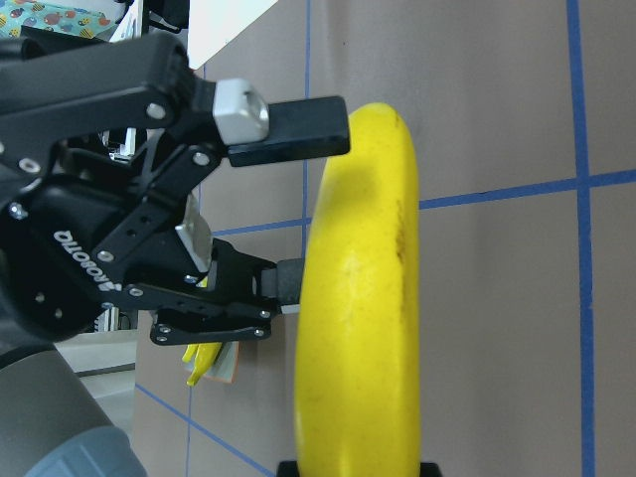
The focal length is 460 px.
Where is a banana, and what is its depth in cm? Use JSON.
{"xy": [356, 414], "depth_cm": 13.7}
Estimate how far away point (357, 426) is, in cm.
13.6
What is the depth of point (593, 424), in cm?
36.8
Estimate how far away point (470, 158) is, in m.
0.477
